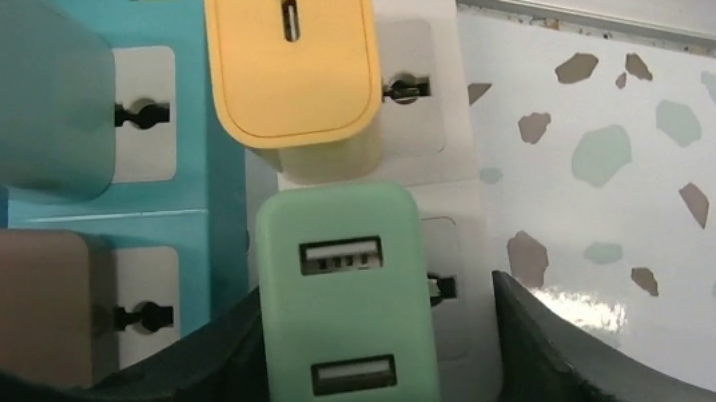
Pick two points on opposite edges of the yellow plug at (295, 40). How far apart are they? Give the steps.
Actual span ≈ 2.7 cm
Opposite edges: (210, 49), (375, 33)
Apparent span = √((375 - 210)² + (49 - 33)²) = 166 px
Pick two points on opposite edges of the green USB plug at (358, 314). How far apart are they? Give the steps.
Actual span ≈ 2.5 cm
Opposite edges: (264, 325), (430, 307)
Apparent span = √((430 - 264)² + (325 - 307)²) = 167 px
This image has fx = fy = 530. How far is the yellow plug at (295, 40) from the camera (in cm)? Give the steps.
Depth = focal length · actual span / apparent span = 530 · 2.7 / 166 = 8.6 cm
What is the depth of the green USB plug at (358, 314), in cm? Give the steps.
Depth = focal length · actual span / apparent span = 530 · 2.5 / 167 = 7.9 cm
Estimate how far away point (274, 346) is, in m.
0.079
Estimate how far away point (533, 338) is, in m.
0.098
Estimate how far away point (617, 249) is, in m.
0.156
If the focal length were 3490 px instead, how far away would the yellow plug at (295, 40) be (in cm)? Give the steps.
Depth = focal length · actual span / apparent span = 3490 · 2.7 / 166 = 56.8 cm
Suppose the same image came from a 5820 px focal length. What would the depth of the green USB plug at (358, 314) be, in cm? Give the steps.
Depth = focal length · actual span / apparent span = 5820 · 2.5 / 167 = 87.1 cm
